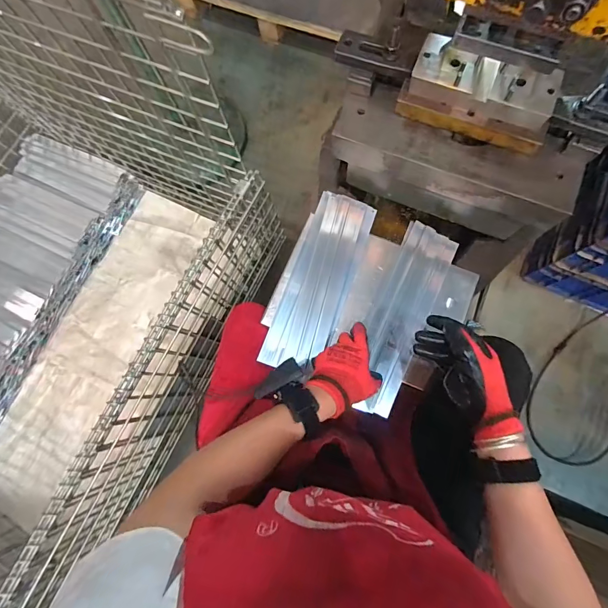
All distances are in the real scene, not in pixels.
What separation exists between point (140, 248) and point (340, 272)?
2.482 feet

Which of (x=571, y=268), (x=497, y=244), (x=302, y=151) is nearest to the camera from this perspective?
(x=497, y=244)

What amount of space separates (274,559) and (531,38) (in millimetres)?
546

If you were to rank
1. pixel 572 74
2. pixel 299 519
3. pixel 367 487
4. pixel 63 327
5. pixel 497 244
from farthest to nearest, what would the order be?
pixel 63 327 > pixel 497 244 > pixel 572 74 > pixel 367 487 > pixel 299 519

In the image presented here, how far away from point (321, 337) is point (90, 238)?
817mm

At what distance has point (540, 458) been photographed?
1.049 meters

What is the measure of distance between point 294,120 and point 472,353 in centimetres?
115.1

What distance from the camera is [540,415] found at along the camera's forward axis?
1060 mm

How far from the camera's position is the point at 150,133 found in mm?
761

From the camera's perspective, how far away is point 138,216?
3.692 ft

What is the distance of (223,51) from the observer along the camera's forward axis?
1400mm

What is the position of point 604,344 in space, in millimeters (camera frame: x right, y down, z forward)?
(929, 120, 1079)

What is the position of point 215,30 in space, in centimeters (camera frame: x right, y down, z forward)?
(-35.3, -110.1, 139.9)

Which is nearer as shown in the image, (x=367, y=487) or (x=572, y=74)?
(x=367, y=487)

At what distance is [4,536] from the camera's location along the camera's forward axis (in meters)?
0.890

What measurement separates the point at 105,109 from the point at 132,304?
1.782 feet

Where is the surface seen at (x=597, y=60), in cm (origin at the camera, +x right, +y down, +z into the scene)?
(43.5, -36.2, 49.6)

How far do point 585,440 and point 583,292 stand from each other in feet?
1.400

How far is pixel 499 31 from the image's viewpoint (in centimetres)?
38.1

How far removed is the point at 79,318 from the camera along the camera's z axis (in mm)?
1076

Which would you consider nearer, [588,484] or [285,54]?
[588,484]

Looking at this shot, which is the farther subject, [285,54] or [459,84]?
[285,54]

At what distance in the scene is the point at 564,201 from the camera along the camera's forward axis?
1.573 feet
